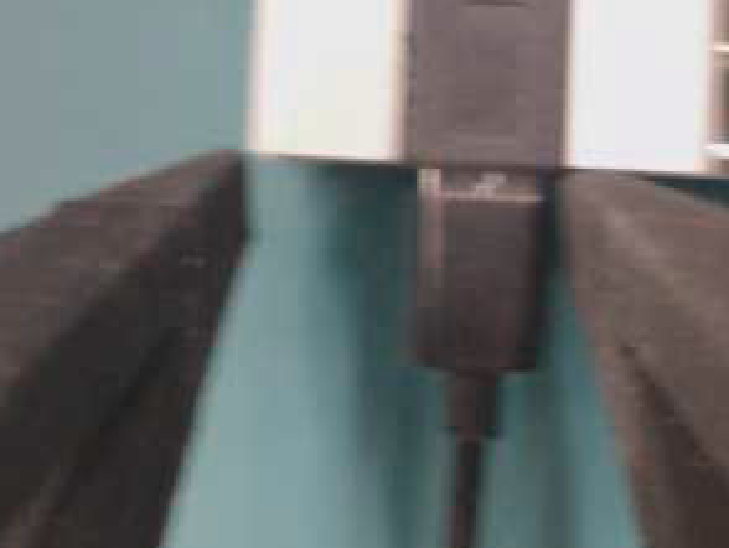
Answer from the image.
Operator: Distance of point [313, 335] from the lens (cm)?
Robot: 9.7 cm.
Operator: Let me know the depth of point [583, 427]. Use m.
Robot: Maybe 0.096 m.
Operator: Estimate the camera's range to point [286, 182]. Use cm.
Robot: It's 9.6 cm away.
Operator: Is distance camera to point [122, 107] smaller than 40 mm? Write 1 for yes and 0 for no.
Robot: 0
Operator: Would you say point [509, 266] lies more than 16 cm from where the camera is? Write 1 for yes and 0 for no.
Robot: 0
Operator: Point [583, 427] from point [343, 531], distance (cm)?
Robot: About 1.6 cm apart.
